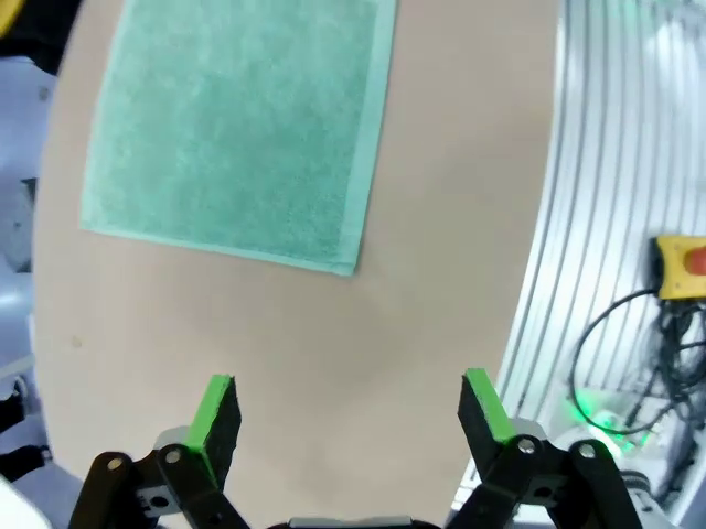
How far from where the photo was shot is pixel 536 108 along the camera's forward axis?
0.314 m

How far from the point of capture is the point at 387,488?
0.385 meters

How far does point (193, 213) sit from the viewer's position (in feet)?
1.239

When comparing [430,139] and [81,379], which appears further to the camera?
[81,379]

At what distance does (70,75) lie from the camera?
38.7cm

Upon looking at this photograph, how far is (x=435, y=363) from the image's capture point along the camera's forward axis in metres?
0.358

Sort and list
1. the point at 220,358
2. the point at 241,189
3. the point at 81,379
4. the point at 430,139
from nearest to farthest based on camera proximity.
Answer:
1. the point at 430,139
2. the point at 241,189
3. the point at 220,358
4. the point at 81,379

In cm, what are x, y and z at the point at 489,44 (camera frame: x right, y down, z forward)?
(12.7, -20.9, 31.3)

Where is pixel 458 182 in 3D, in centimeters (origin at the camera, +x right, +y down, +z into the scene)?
(9.3, -7.7, 33.5)

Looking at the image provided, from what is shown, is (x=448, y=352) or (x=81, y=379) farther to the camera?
(x=81, y=379)

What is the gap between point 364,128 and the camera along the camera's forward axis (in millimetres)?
341

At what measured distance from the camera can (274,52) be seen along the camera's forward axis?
345 millimetres

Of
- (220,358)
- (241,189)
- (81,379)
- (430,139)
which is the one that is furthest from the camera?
(81,379)

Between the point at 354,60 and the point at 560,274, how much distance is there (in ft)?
1.151

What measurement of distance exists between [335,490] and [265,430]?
0.104 meters

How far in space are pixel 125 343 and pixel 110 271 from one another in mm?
85

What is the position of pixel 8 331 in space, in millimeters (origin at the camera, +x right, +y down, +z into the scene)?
(-1761, 308, 1498)

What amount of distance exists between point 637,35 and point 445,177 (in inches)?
16.43

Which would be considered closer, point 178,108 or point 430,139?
point 430,139

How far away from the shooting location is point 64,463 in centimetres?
47.9

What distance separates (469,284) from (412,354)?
0.270ft

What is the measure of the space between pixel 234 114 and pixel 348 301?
0.694ft

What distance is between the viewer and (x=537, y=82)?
31.1 cm
